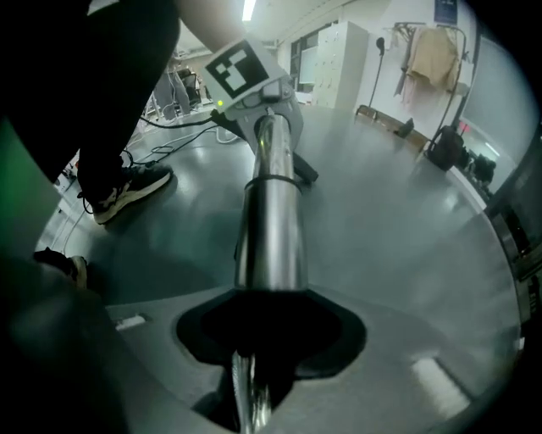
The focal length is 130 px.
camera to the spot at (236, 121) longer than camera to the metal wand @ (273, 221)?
yes

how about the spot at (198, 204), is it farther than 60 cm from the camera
no

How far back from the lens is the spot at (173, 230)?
Around 21.3 cm.

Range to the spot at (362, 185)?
29.8 cm or so.

